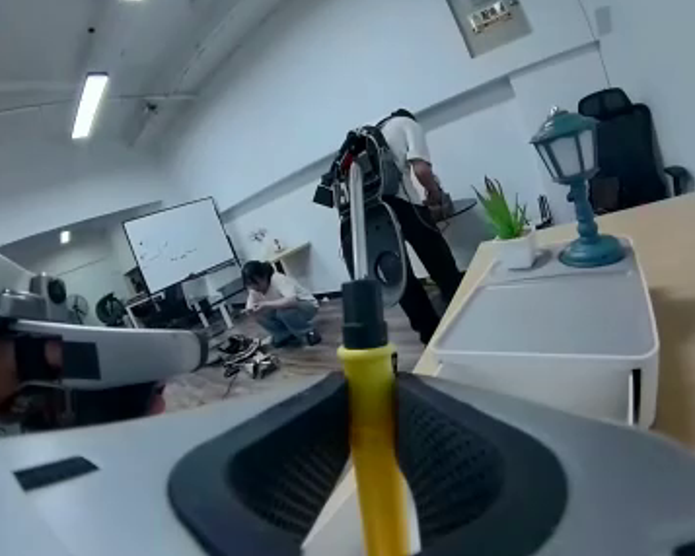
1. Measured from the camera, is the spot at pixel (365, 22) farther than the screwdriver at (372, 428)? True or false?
true
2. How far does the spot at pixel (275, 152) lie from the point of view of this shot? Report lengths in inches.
It's about 115.3 in away.
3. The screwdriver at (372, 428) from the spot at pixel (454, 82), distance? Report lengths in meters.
They're about 2.284 m apart.
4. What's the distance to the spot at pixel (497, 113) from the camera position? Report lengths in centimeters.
I'd say 169.7 cm.
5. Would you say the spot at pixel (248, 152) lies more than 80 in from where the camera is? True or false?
true
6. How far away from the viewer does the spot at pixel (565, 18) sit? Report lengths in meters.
1.108 m.
